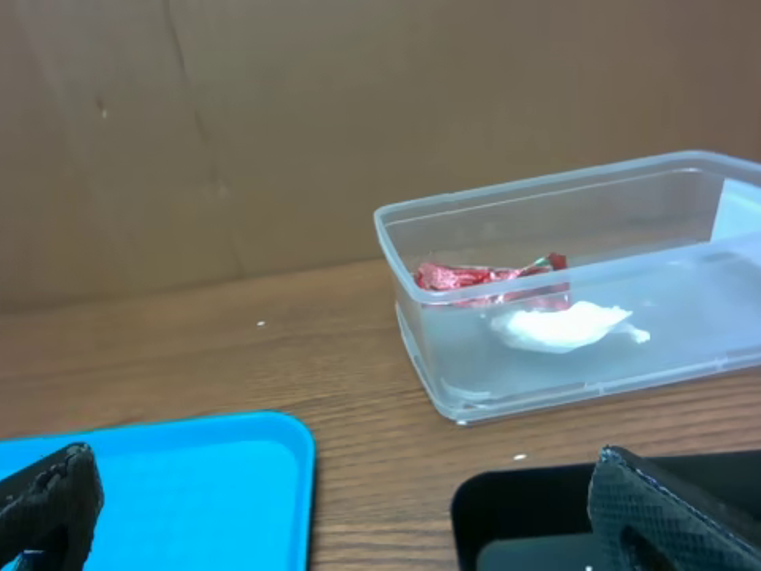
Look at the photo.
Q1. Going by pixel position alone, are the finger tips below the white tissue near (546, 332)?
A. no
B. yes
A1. B

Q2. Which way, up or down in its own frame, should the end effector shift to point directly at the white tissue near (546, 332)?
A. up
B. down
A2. B

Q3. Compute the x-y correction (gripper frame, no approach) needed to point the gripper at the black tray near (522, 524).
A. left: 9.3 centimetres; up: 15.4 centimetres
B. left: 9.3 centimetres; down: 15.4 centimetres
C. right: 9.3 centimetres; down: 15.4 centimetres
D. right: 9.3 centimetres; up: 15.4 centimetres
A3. C

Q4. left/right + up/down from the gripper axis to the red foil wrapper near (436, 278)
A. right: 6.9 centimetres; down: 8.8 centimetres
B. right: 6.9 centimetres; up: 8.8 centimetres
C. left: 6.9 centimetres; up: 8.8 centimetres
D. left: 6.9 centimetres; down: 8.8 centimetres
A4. A

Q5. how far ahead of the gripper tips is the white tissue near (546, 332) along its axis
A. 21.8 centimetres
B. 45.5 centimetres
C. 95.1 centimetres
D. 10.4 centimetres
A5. A

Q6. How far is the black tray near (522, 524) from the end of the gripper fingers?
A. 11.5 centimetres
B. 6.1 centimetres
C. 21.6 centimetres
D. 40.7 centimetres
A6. C

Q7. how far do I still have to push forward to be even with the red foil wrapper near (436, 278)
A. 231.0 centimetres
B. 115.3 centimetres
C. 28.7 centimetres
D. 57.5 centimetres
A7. C

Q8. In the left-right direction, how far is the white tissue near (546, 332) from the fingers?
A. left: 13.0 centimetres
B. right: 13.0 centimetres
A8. B

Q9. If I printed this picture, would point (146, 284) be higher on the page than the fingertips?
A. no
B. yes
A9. B

